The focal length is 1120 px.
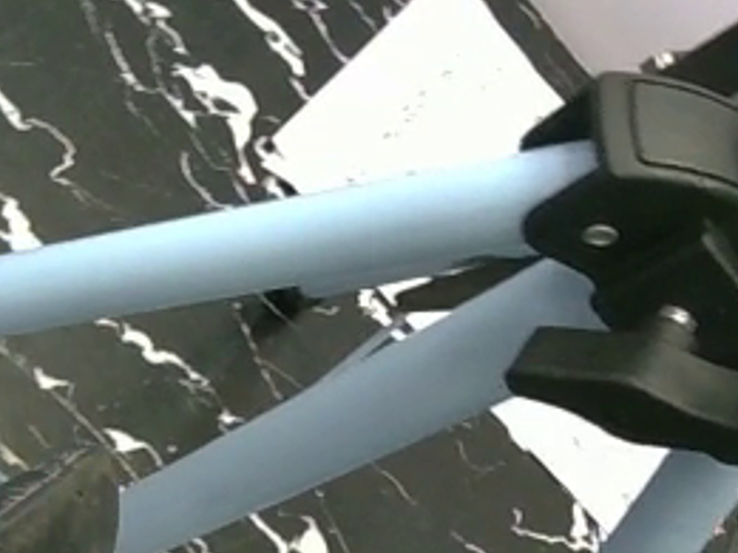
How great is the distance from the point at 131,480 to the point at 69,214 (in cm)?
10.3

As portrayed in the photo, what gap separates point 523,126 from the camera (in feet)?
2.070

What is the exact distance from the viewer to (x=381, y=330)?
50.3 cm

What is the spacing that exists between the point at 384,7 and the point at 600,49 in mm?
178

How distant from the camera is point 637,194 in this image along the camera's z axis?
14.1cm

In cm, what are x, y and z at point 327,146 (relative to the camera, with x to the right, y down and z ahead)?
(-1.8, -6.0, 52.5)

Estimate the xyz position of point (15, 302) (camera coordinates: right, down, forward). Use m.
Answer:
(-0.057, 0.004, 0.184)

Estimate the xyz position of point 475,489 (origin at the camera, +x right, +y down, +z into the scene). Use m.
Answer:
(0.049, 0.097, 0.499)

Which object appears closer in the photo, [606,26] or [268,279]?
[268,279]

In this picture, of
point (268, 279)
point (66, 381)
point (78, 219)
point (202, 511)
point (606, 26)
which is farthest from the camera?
point (606, 26)

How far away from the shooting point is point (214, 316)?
44.7 centimetres

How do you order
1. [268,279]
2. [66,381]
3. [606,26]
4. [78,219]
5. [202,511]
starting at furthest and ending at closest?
[606,26] → [78,219] → [66,381] → [202,511] → [268,279]

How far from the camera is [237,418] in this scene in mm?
434

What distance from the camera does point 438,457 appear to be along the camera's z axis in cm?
49.3

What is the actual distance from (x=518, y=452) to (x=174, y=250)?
1.233 ft

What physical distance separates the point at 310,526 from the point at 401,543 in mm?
46

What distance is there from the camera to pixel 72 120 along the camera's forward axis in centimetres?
44.1

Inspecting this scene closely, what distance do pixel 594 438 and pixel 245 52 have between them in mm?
257

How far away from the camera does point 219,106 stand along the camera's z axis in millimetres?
493

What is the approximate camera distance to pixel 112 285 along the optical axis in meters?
0.178

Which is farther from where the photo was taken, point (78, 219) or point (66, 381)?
point (78, 219)

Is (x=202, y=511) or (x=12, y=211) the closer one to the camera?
(x=202, y=511)

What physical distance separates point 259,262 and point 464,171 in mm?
34
